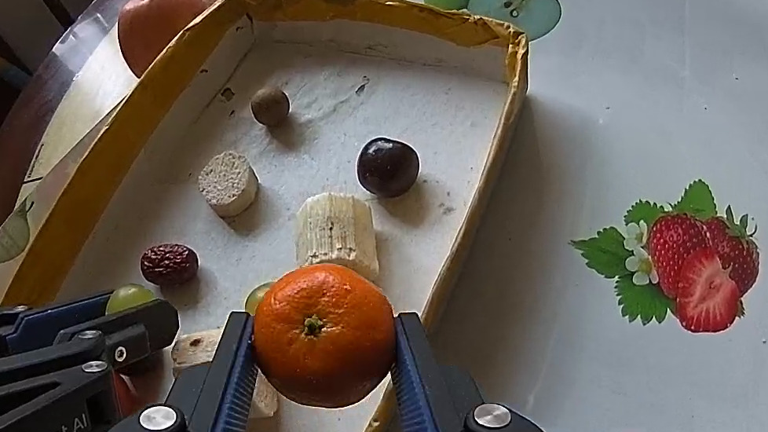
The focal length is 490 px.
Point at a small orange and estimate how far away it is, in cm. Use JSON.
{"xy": [326, 337], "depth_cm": 10.1}
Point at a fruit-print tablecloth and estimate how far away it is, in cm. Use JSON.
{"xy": [662, 148], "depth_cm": 19.3}
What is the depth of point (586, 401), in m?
0.153
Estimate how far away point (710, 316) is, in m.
0.149
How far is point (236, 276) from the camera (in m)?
0.227
